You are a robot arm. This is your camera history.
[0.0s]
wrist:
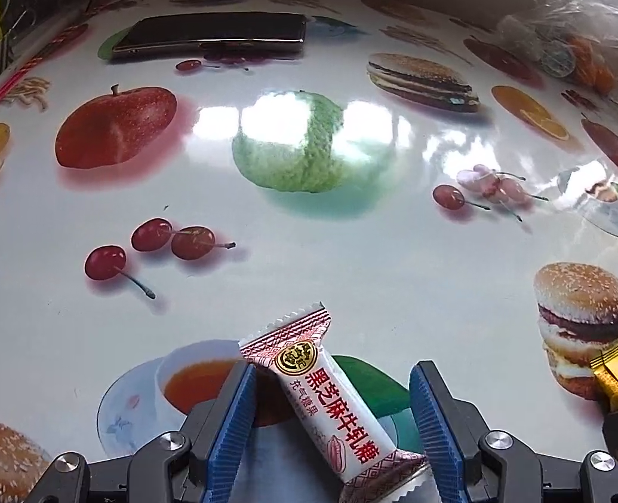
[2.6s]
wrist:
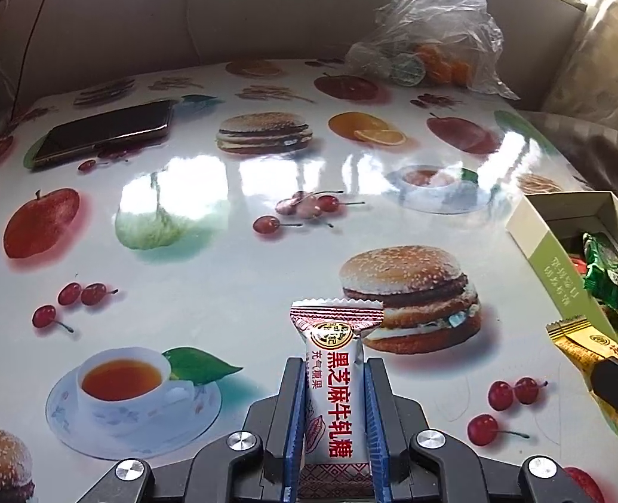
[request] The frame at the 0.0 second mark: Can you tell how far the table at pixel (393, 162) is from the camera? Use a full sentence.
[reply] The z-distance from the camera to the table at pixel (393, 162) is 19.6 centimetres.
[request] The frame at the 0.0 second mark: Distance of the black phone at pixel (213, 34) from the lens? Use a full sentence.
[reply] Relative to the camera, the black phone at pixel (213, 34) sits at a depth of 25.5 centimetres.
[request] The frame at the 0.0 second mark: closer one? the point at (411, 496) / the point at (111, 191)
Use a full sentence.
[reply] Between the point at (411, 496) and the point at (111, 191), the one more in the foreground is the point at (411, 496).
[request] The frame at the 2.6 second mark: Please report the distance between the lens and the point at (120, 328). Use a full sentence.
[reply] The point at (120, 328) appears at a camera distance of 20.0 centimetres.
